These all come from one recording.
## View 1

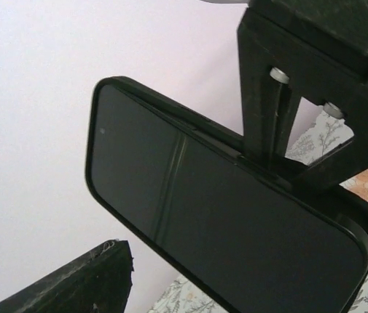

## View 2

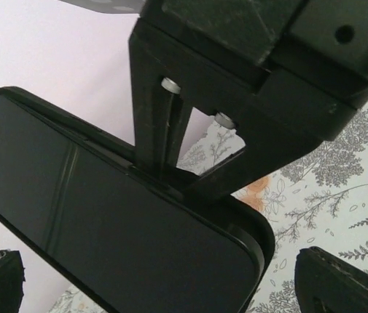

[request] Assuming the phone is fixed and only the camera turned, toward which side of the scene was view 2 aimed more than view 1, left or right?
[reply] right
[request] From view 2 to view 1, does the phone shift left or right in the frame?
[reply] right
